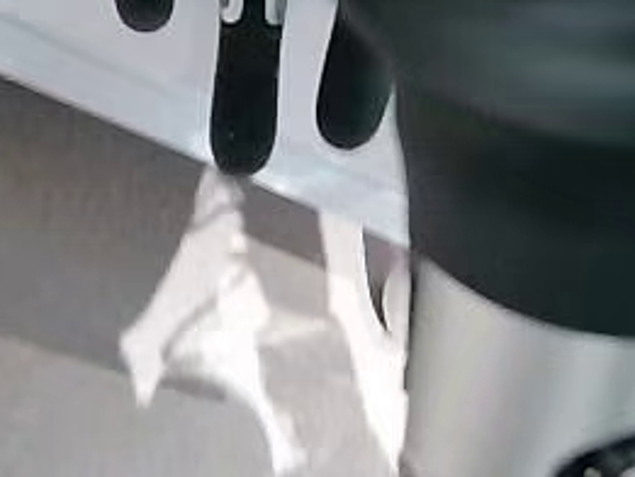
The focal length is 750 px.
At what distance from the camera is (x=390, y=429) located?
2.505ft

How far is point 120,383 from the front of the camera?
2.093ft

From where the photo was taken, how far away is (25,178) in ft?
2.105

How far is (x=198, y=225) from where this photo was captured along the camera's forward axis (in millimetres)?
720

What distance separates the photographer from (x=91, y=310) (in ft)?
2.108

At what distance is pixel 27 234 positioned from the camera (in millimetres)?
631

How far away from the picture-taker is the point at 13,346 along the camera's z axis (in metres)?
0.600

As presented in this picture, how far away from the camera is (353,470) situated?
28.63 inches
